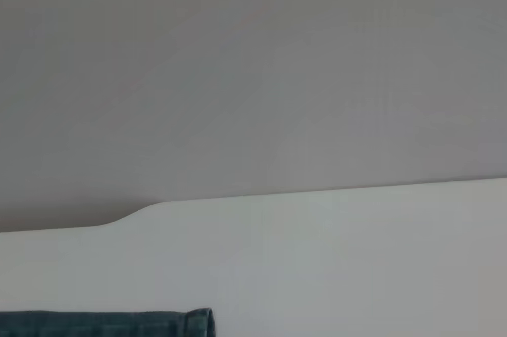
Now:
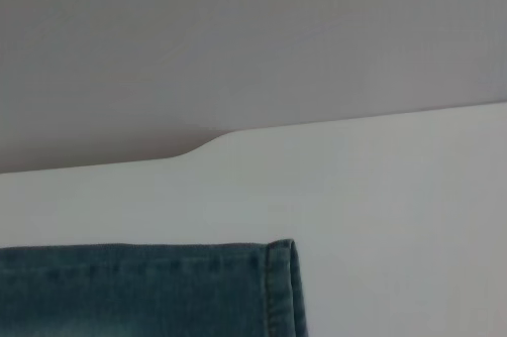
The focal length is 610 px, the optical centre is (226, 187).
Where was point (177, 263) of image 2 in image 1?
[97, 331]
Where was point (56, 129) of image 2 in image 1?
out of view
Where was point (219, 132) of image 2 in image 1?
[146, 203]
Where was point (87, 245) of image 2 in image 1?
[9, 311]
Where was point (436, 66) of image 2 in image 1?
[342, 153]
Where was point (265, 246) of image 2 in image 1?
[184, 314]
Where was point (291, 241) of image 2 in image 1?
[209, 310]
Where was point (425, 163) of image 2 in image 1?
[333, 240]
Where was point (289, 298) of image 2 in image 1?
out of view
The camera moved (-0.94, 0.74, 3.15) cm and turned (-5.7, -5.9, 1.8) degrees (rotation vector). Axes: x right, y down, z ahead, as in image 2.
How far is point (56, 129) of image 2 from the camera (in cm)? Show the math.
Match in image 1: out of view, so can't triangulate
Depth ≈ 52.2 cm
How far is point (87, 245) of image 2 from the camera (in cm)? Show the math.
Match in image 1: (9, 311)
Lens distortion: small
With the camera's turn undone = (9, 311) rotated by (5.7, 5.9, -1.8) degrees = (83, 252)
Disparity in y = 252 - 245 = 7 px, too small to triangulate
Depth ≈ 47.3 cm
